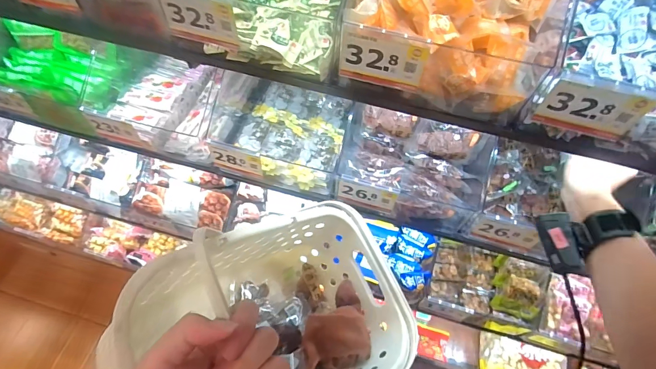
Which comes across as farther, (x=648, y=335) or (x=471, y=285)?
(x=471, y=285)

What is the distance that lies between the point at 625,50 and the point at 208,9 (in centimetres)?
47.6

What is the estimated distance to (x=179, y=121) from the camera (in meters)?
0.679

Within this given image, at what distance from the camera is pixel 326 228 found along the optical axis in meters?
0.575

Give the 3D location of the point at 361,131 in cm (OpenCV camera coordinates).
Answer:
(5.9, -9.2, 61.2)

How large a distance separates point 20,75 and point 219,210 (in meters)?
0.444

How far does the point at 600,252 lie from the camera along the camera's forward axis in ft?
1.294

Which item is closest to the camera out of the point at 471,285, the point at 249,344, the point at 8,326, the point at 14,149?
the point at 249,344

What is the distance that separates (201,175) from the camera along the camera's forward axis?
74.2 centimetres

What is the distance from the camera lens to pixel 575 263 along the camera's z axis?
0.406 m

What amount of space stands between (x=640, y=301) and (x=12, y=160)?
119.4cm

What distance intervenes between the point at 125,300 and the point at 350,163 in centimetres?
36.7

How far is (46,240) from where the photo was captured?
1.057 m

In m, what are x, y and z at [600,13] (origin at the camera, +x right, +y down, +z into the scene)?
(0.322, -0.202, 0.414)

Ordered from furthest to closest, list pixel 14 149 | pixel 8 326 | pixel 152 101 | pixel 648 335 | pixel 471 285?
pixel 8 326
pixel 14 149
pixel 471 285
pixel 152 101
pixel 648 335

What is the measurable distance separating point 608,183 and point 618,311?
16.8cm

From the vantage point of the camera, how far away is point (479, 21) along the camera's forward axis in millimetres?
402

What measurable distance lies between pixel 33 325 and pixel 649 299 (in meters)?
1.983

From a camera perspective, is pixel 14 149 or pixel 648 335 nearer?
pixel 648 335

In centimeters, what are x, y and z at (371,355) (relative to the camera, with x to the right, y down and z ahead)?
(6.5, 25.7, 52.7)

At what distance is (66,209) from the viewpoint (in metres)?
1.069

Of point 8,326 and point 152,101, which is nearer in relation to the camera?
point 152,101

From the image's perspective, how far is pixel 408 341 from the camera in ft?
1.638
